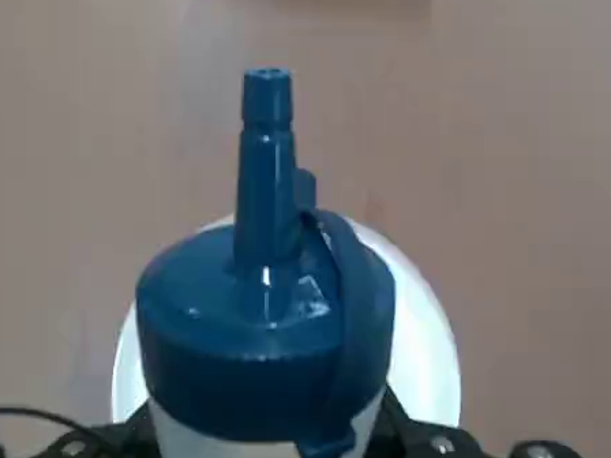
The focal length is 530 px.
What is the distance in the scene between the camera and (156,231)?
32.5cm

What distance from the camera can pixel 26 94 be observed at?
348 mm

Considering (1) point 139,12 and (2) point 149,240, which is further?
(1) point 139,12

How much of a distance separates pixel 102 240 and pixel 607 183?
1.204 feet

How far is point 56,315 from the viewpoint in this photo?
29.5cm

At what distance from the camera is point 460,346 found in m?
0.33

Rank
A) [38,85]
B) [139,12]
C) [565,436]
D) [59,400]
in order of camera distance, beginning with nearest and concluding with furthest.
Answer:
[59,400] < [565,436] < [38,85] < [139,12]

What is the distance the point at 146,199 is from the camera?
1.088 feet

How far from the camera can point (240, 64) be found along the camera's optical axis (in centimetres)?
38.9

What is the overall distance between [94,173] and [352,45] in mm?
220

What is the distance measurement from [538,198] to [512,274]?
0.07 meters

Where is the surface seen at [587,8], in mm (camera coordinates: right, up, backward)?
(269, 210, -487)

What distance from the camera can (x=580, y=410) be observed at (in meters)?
0.32

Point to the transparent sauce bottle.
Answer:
(270, 420)

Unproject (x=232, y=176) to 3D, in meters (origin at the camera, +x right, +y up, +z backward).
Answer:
(-0.048, 0.035, -0.349)

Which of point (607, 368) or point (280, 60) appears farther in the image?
point (280, 60)

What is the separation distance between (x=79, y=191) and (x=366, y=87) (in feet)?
0.71

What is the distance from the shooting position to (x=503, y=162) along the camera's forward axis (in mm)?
392
